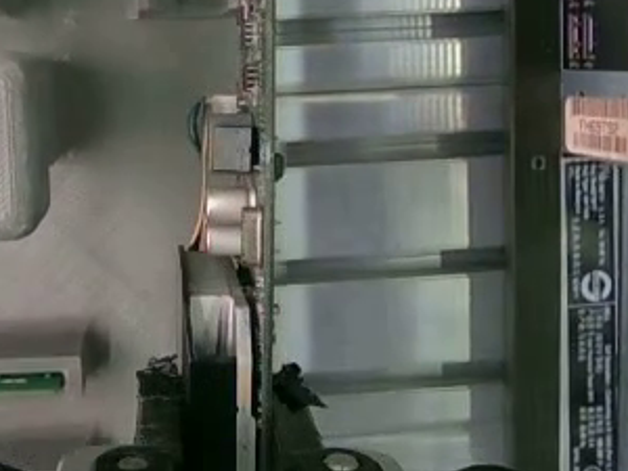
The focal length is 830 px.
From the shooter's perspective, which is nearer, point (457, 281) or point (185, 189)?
point (185, 189)

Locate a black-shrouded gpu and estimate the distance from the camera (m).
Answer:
(220, 409), 0.138 m

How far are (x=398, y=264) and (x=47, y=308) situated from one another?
0.118 metres

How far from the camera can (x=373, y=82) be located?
0.901 ft

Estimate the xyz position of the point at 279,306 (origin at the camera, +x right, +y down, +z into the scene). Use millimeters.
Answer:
(-12, 24, 284)

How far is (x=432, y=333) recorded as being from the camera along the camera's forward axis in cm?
29.6

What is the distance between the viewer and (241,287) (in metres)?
0.146

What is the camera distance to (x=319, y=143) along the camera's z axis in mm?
276

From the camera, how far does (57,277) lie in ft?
0.860

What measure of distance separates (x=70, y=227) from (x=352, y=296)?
3.85 inches

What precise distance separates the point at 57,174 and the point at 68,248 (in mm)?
24

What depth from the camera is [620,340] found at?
0.952 feet

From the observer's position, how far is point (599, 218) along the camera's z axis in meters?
0.281

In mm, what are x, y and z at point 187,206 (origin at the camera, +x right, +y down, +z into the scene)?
(-41, -10, 266)

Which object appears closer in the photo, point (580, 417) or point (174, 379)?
point (174, 379)

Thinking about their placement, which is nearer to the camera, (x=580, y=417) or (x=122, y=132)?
(x=122, y=132)

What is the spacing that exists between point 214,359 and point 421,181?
159 mm

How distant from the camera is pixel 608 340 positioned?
289mm
